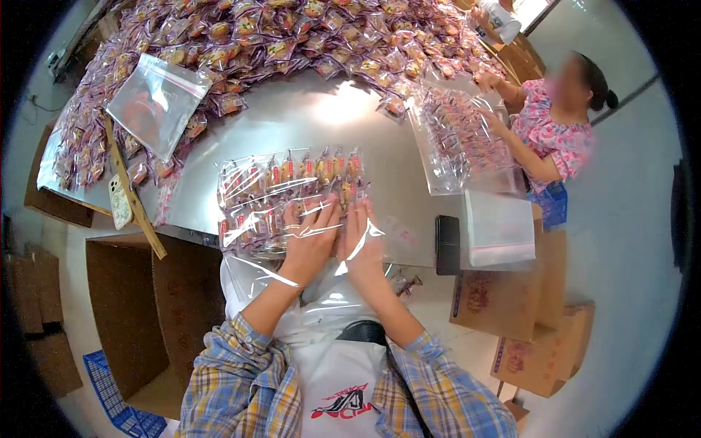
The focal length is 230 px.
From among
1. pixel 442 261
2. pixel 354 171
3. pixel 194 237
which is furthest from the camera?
pixel 194 237

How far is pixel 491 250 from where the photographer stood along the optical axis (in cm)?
58.4

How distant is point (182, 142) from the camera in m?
0.463

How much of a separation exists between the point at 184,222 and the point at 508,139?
3.503ft

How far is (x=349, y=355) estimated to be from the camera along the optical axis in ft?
1.224

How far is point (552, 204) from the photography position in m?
1.401

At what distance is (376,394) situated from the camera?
23.8cm

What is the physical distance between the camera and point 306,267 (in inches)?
15.51

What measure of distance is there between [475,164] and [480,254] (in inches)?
10.72

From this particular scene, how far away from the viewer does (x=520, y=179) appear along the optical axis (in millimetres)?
720

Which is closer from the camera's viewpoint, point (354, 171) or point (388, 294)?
point (388, 294)

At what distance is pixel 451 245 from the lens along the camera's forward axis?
0.555 metres

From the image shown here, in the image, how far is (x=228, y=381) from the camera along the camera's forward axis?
0.733ft

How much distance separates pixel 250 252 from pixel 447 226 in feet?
1.625

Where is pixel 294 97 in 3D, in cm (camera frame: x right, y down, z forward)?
(-16.3, -38.2, 63.4)

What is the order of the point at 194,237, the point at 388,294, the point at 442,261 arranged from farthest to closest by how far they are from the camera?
the point at 194,237 → the point at 442,261 → the point at 388,294

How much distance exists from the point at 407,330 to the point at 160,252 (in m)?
0.575

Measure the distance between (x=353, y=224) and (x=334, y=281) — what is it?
0.764ft

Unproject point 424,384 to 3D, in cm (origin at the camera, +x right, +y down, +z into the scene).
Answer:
(11.0, 23.5, 23.5)

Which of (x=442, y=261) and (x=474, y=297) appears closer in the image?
(x=442, y=261)

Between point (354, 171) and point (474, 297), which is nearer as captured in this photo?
point (354, 171)

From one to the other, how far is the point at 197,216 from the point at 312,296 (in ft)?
1.277

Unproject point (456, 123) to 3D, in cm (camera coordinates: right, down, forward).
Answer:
(34.8, -29.6, 60.5)
